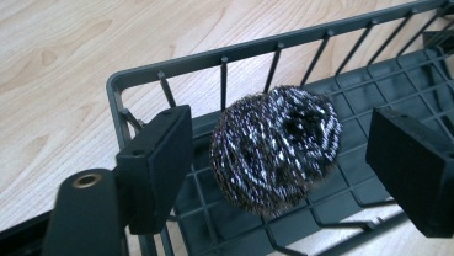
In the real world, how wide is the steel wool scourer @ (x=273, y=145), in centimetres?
It's about 5.8 centimetres across.
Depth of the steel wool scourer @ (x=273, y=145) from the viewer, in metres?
Depth: 0.100 metres.
